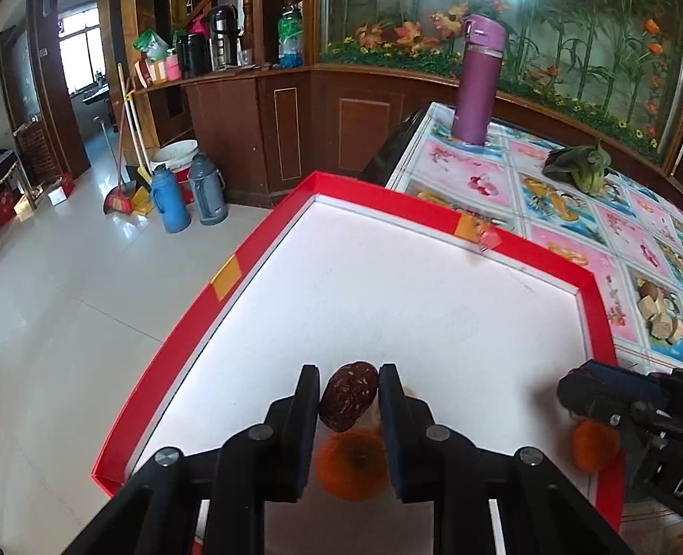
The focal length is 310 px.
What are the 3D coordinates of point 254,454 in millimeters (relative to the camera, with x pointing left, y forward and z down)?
(22, 66, 44)

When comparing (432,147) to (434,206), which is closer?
(434,206)

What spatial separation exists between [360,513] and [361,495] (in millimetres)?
22

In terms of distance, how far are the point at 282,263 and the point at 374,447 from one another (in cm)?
13.9

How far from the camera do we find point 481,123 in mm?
424

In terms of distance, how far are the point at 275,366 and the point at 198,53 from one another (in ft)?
5.191

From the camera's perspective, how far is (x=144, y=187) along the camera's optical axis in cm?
165.3

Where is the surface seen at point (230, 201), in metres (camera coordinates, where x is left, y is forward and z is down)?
(0.617, 1.611, -0.428)

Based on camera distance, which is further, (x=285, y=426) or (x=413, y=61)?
(x=413, y=61)

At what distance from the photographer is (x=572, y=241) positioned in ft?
0.917

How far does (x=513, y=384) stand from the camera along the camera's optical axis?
0.159m

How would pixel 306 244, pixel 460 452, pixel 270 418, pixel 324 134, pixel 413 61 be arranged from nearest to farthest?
pixel 460 452 → pixel 270 418 → pixel 306 244 → pixel 413 61 → pixel 324 134

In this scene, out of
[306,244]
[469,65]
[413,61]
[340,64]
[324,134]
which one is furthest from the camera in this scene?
[324,134]

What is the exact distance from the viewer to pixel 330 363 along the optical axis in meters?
0.163

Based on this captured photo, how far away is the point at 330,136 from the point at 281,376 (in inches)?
55.61

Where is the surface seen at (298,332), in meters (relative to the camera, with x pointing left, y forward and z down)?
(0.025, 0.175, 0.031)

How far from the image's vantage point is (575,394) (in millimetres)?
106

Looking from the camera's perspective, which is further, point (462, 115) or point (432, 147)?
point (462, 115)

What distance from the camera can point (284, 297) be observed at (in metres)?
0.192

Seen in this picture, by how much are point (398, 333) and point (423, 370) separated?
0.027 meters

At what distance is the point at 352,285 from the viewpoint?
0.203 m

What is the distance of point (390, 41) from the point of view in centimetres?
100.9

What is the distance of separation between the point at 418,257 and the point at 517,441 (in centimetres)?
14.7
